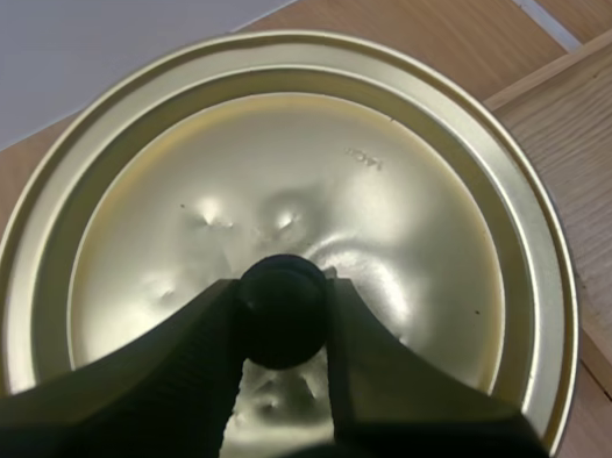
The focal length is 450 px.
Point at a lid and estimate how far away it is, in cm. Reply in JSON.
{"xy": [320, 147], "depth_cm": 14.8}
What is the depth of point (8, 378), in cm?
12.9
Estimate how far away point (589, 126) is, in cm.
26.5
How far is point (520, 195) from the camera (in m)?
0.138
